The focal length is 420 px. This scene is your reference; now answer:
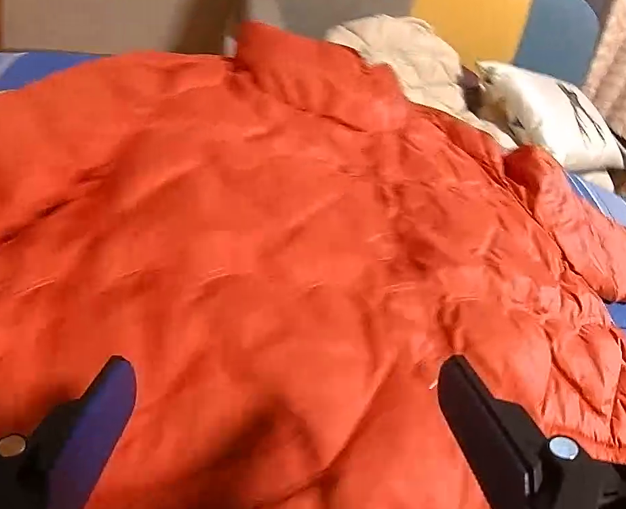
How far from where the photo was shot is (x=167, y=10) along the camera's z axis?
1.19 metres

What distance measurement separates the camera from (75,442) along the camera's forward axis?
7.1 centimetres

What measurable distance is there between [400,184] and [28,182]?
27.4cm

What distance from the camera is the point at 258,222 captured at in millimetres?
236

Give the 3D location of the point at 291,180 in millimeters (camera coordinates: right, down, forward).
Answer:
(-14, -50, 283)

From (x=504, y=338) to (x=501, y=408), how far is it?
172mm

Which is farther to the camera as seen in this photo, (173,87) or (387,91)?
(387,91)

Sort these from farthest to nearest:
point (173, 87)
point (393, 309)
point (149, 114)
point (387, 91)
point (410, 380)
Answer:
point (387, 91)
point (173, 87)
point (149, 114)
point (393, 309)
point (410, 380)

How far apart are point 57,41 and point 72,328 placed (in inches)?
61.01

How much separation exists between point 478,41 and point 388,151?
96.3cm

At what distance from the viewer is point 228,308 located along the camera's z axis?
0.19m

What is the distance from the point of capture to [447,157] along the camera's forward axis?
0.39m

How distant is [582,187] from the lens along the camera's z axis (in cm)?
62.1

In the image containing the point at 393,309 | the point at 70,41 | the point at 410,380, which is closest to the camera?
the point at 410,380

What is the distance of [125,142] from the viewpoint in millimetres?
256

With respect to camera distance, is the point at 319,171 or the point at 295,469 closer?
the point at 295,469

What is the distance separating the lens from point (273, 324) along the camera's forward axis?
19.4 cm

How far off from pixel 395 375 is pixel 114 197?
180mm

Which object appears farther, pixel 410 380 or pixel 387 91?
pixel 387 91

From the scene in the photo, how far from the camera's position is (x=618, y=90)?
131.7cm

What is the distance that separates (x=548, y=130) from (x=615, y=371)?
0.74 meters

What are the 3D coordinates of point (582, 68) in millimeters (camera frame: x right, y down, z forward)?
(983, -661, 1172)

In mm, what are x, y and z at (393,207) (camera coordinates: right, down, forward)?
(60, -35, 308)
